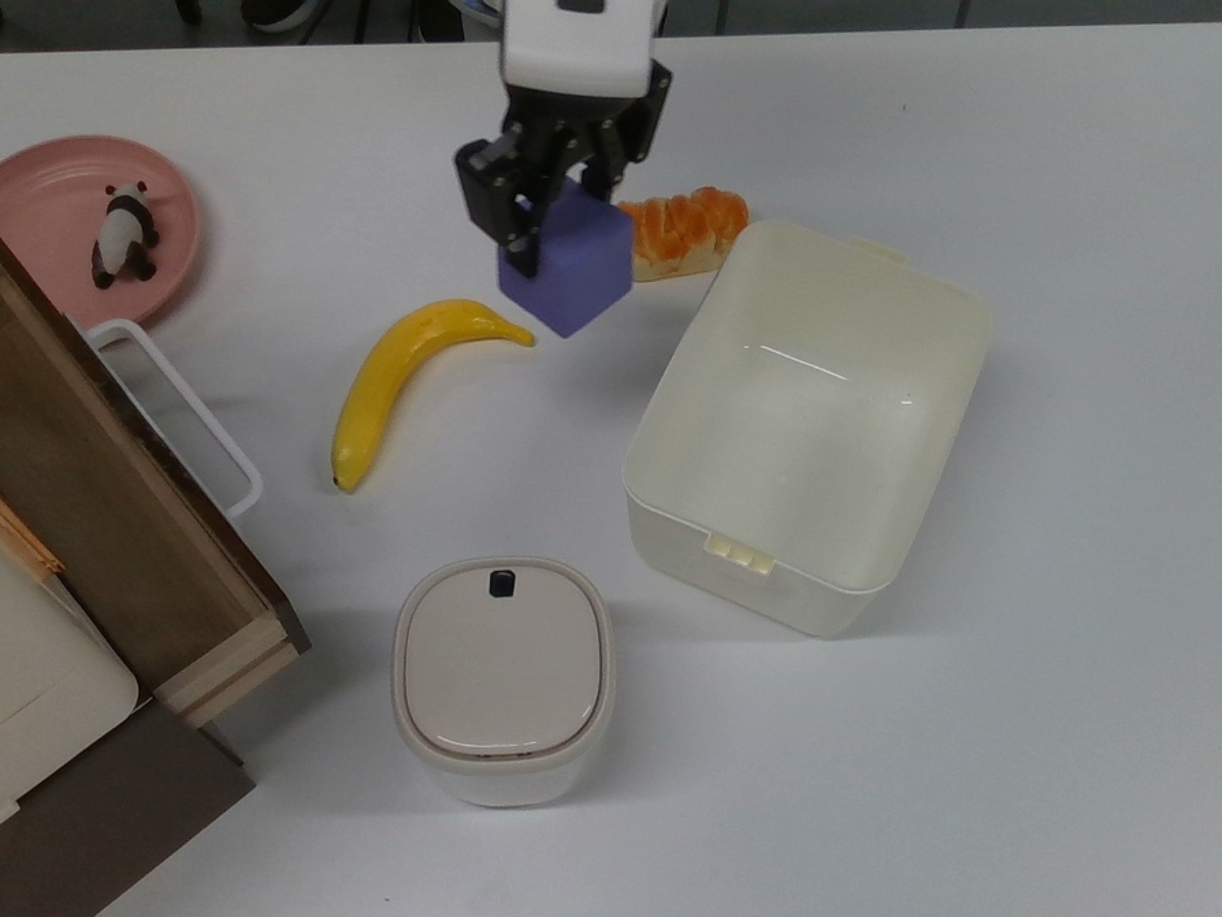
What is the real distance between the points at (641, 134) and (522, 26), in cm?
18.6
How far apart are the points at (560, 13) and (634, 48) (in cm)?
3.5
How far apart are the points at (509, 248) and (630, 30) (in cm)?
19.3
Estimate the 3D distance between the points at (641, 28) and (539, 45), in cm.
4.5
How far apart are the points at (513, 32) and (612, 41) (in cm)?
4.2
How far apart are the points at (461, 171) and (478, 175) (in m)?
0.017
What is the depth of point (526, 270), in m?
0.709
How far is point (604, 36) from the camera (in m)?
0.521
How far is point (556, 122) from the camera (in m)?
0.630
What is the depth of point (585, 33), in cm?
52.0
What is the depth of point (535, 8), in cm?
52.1
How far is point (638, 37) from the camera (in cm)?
52.5
